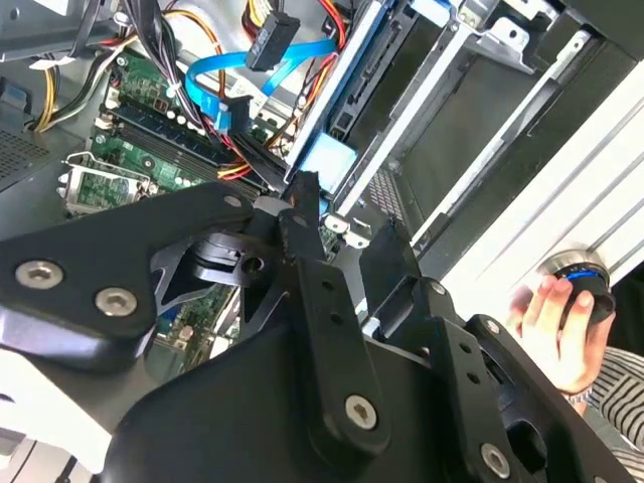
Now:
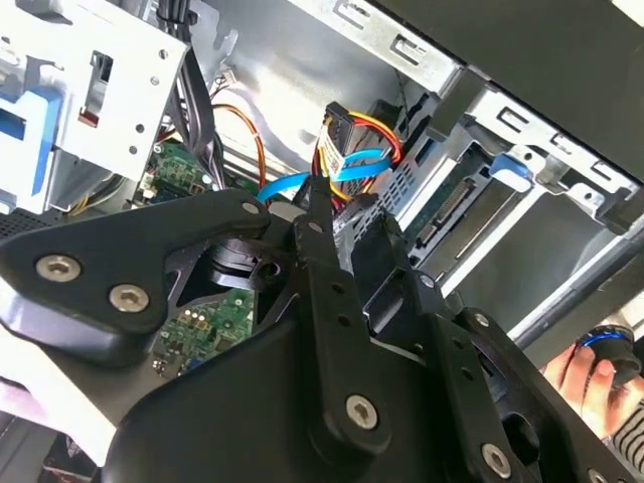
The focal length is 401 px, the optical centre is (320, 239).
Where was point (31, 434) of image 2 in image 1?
out of view
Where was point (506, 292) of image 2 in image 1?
hidden
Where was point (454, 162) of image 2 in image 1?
[380, 5]
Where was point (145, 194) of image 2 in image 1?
[108, 105]
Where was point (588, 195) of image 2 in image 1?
[512, 33]
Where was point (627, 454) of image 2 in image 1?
[615, 420]
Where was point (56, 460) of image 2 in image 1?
hidden
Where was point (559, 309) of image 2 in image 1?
[493, 164]
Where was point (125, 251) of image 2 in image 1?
on the gripper
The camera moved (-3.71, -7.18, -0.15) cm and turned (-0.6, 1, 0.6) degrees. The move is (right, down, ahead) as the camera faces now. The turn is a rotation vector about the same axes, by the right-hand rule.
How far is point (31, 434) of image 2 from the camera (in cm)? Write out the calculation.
Match in image 1: out of view, so can't triangulate
Estimated depth ≈ 31.9 cm
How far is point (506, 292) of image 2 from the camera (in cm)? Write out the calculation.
Match in image 1: hidden, so can't triangulate
Estimated depth ≈ 25.2 cm
